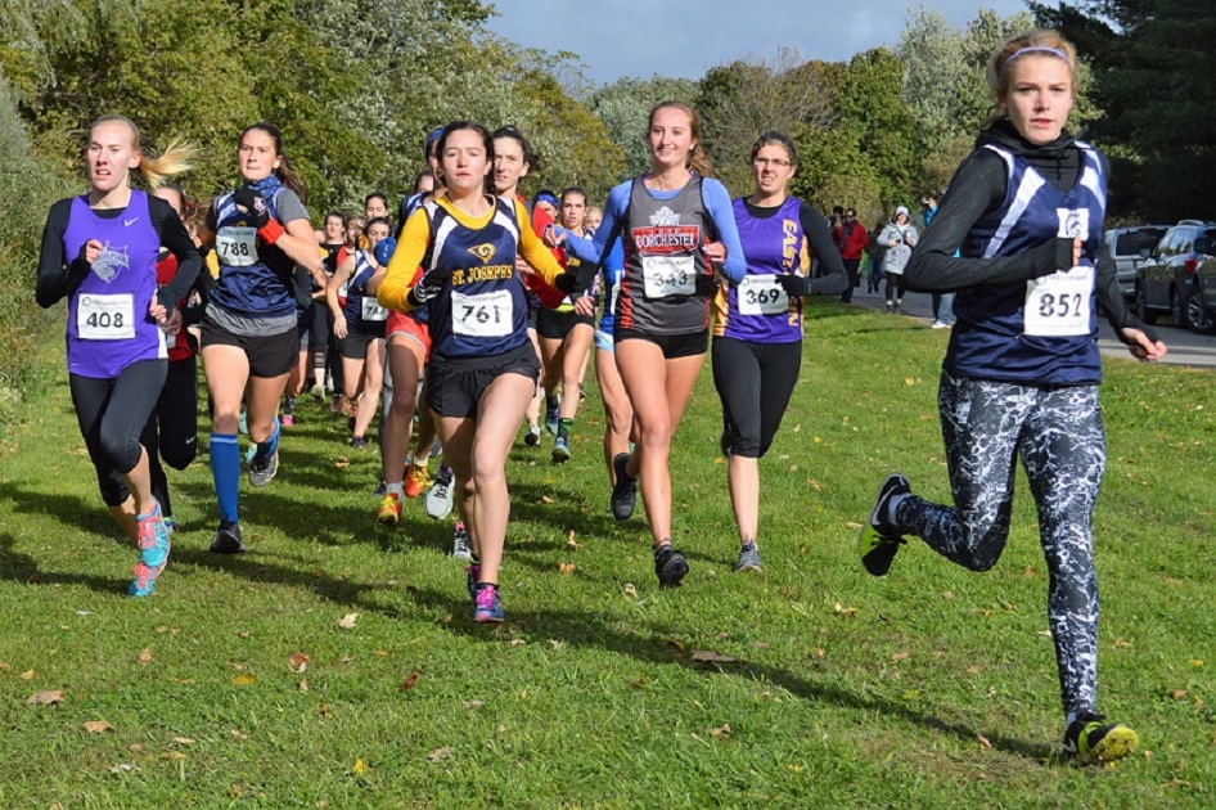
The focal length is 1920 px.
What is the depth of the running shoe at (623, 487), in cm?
705.0
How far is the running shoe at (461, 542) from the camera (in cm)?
741.5
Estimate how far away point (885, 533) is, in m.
4.702
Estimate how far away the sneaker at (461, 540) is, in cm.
741.5
